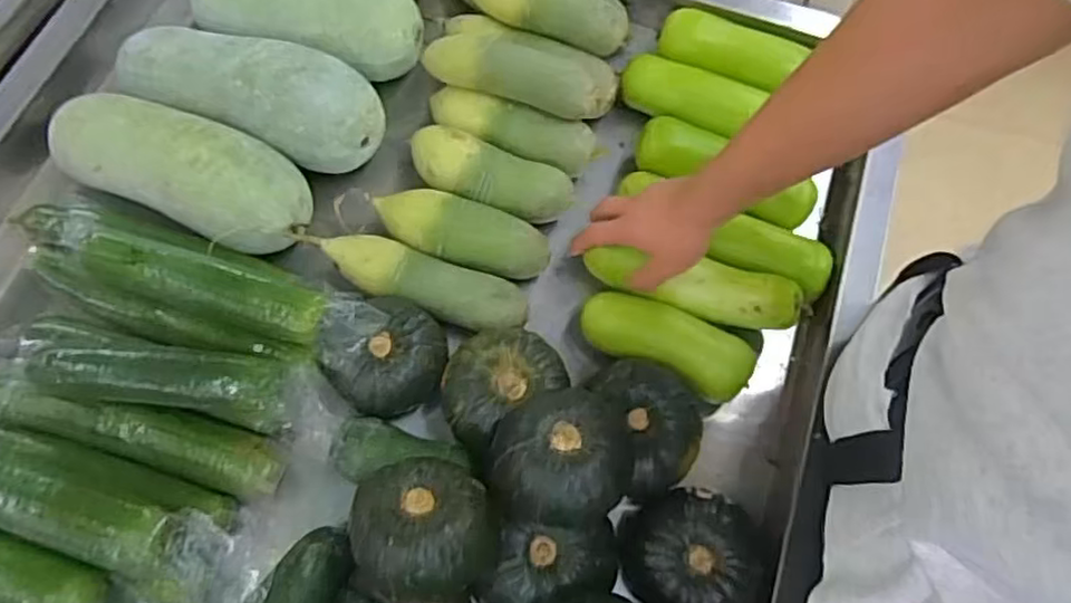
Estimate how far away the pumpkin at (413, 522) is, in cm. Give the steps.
Edges: (347, 530), (498, 530)
Actual size: about 11.1 cm
Size in pixels = 498 - 347 = 151 px
Focal length: about 720 px
Depth = focal length * actual size / size in pixels = 720 * 11.1 / 151 = 52.9 cm
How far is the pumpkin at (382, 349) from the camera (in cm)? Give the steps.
Edges: (316, 354), (448, 354)
Actual size: about 11.5 cm
Size in pixels = 448 - 316 = 132 px
Depth = focal length * actual size / size in pixels = 720 * 11.5 / 132 = 62.7 cm
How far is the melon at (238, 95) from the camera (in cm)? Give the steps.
Edges: (128, 37), (380, 144)
Actual size: about 26.7 cm
Size in pixels = sqrt((380 - 128)^2 + (144 - 37)^2) = 274 px
Depth = focal length * actual size / size in pixels = 720 * 26.7 / 274 = 70.2 cm
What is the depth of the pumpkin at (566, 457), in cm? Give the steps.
Edges: (485, 456), (631, 456)
Actual size: about 11.2 cm
Size in pixels = 631 - 485 = 146 px
Depth = focal length * actual size / size in pixels = 720 * 11.2 / 146 = 55.2 cm
